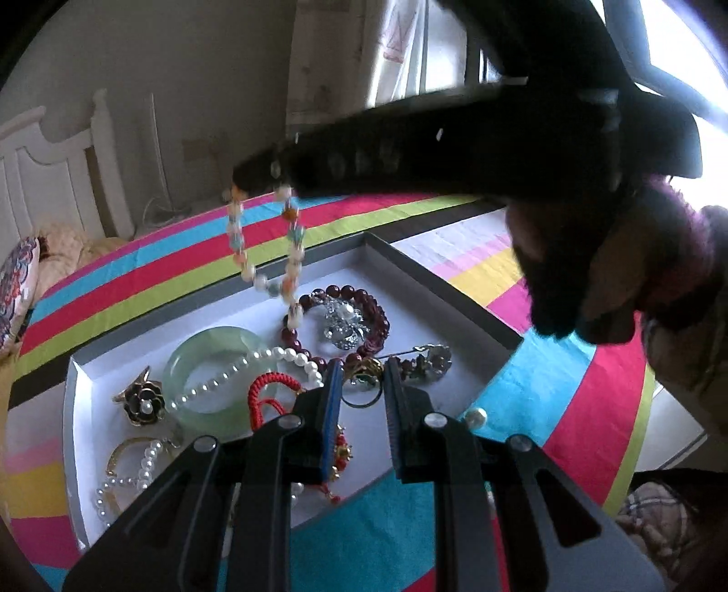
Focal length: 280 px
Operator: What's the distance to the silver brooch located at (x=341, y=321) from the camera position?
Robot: About 191 mm from the camera.
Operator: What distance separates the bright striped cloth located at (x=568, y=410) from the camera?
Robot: Approximately 147 mm.
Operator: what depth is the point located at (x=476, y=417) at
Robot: Roughly 140 mm from the viewpoint.
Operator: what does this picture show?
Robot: it shows a tray of assorted jewelry on a colorful striped cloth, with black gripper jaws in front and a beaded bracelet dangling from a dark device above.
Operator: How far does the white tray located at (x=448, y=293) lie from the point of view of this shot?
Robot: About 199 mm.
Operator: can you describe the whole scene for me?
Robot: a shallow tray full of jewelry, including bracelets, pearl strands and a pale green bangle, sits on a brightly striped cloth. a dark gripper-like device is in the upper part of the view with a beaded bracelet hanging from it, and another pair of black jaws reaches in from the bottom. behind the table there's a white chair back, a patterned cushion and a curtain by a bright window.
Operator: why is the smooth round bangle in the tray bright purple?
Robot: it's not purple, the bangle is a pale green.
